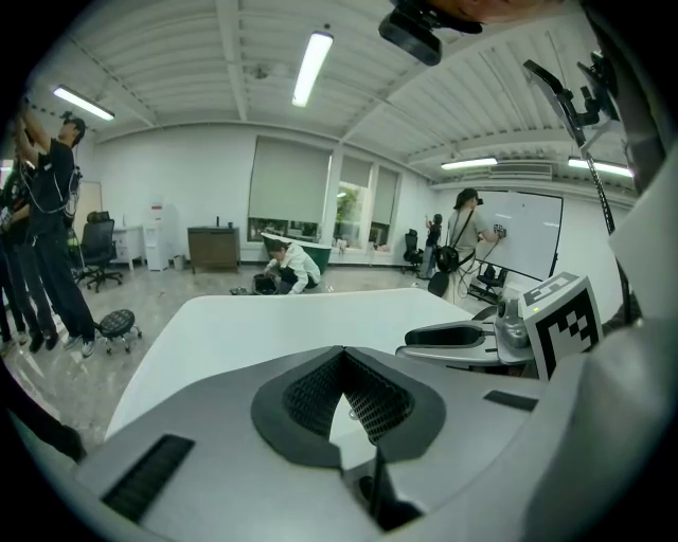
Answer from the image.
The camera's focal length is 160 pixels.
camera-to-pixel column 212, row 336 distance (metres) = 0.53
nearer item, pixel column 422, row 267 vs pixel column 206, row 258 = pixel column 206, row 258
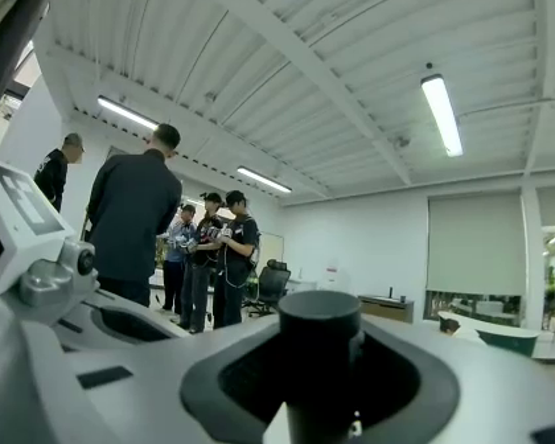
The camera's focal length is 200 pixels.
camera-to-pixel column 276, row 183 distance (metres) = 3.79
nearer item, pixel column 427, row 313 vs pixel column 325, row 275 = pixel column 427, row 313
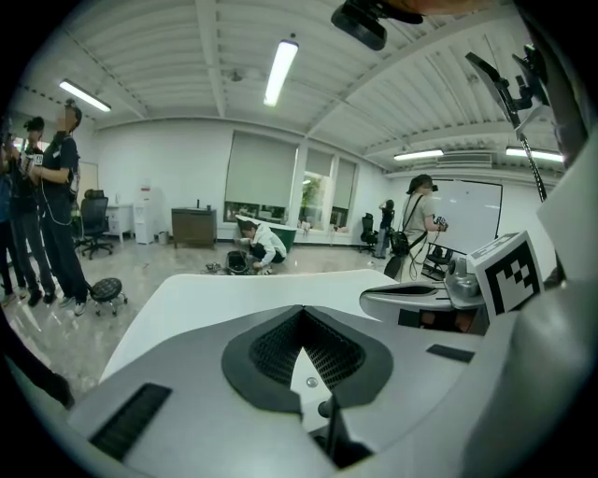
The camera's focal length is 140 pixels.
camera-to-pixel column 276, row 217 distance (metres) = 3.51
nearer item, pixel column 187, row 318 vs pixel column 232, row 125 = pixel column 187, row 318
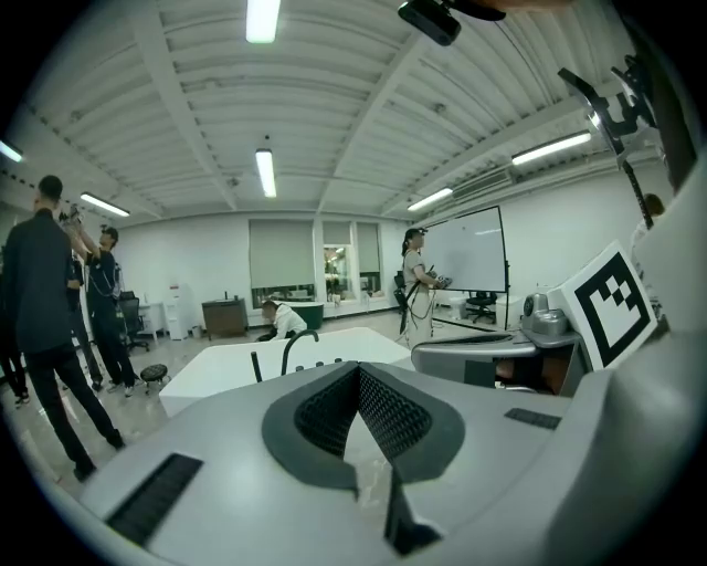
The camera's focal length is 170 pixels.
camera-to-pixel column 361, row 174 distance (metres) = 2.72
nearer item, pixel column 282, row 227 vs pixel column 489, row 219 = pixel column 489, row 219
